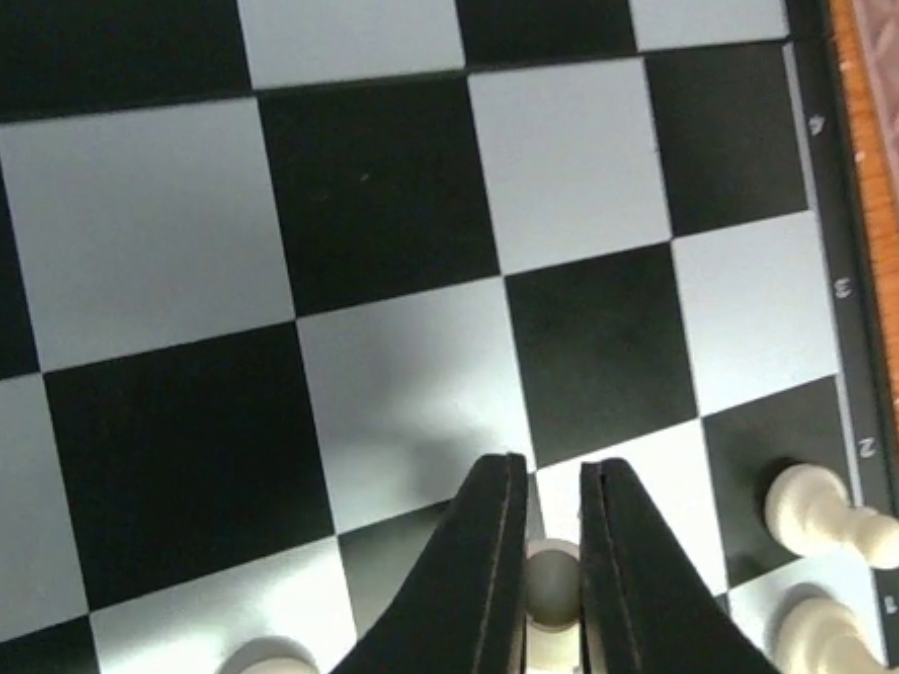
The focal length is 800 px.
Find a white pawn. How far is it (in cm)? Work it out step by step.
Location: (808, 513)
Edge pixels: (775, 484), (887, 567)
Apparent size = sqrt((887 - 775)^2 + (567 - 484)^2) = 139 px
True size ≈ 2.2 cm
Distance from the camera = focal length * true size / apparent size = 800 * 2.2 / 139 = 12.7 cm
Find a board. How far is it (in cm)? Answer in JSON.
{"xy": [377, 128], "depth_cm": 11.7}
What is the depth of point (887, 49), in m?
0.17
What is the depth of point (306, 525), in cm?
11.1
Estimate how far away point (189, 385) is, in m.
0.11
